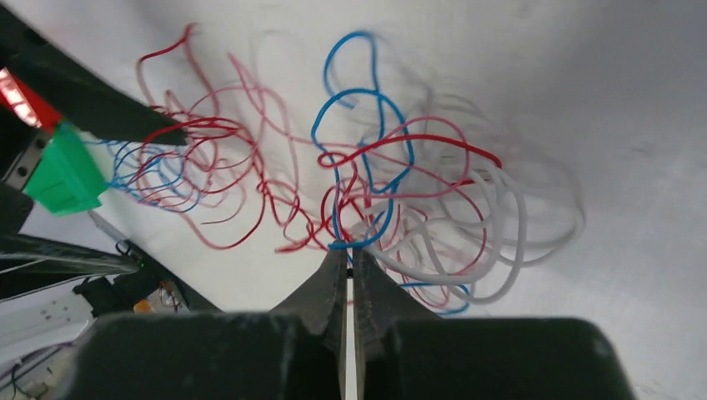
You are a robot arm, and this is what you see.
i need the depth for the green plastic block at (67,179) 52.4 centimetres
